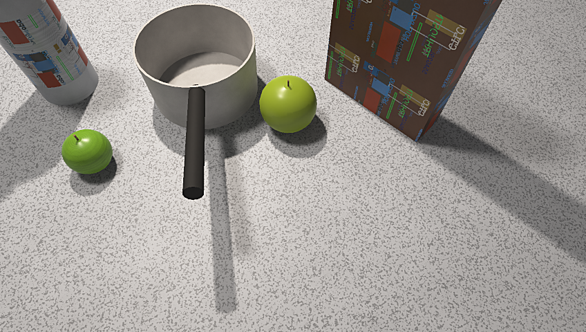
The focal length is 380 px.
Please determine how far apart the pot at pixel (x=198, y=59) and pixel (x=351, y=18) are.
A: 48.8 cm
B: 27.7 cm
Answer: B
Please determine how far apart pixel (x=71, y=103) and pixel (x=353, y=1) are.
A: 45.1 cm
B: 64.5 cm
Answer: A
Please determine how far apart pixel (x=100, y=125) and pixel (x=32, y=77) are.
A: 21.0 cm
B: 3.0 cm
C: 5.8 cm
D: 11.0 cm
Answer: D
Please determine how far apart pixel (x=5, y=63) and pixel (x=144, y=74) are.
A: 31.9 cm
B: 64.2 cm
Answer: A
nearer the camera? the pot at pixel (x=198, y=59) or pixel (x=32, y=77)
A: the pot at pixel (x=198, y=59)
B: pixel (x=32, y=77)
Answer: B
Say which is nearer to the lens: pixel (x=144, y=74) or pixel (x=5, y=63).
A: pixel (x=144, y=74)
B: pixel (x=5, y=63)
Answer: A
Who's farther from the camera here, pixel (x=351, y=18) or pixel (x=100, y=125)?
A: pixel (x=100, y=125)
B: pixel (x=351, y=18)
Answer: A
